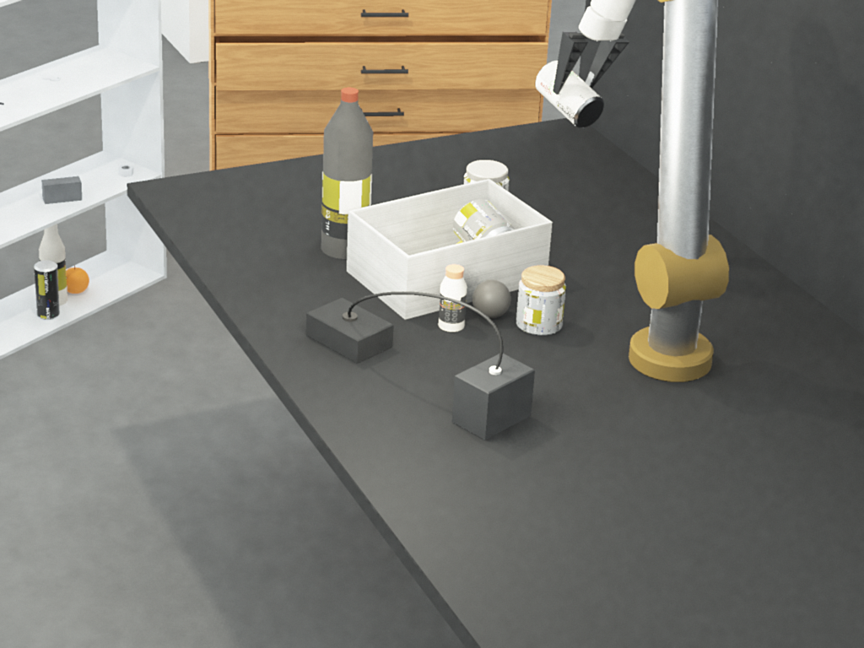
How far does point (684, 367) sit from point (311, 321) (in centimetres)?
62.4

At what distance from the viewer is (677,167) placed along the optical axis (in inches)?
118.03

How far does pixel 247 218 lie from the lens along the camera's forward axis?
3575 millimetres

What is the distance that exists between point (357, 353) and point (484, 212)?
41.1cm

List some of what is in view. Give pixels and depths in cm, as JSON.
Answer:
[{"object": "jar", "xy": [541, 300], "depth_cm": 320.1}, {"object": "bottle", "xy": [456, 290], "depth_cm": 320.2}]

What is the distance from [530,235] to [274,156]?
1617 millimetres

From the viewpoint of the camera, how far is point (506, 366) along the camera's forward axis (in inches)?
117.03

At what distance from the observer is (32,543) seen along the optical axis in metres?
3.692

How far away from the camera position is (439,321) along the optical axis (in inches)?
127.91

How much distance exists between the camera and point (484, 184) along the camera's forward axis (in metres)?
3.494

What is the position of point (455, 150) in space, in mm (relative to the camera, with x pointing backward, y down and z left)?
(-3896, -356, -48)

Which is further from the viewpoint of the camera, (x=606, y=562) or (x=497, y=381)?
(x=497, y=381)

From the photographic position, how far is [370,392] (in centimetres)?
305.2

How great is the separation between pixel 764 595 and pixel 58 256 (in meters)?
2.303

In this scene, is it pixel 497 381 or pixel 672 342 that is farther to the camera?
pixel 672 342

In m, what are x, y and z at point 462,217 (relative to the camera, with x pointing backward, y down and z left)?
(-3.379, -0.190, -0.055)

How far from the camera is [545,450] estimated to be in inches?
115.38

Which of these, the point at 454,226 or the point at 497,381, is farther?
the point at 454,226
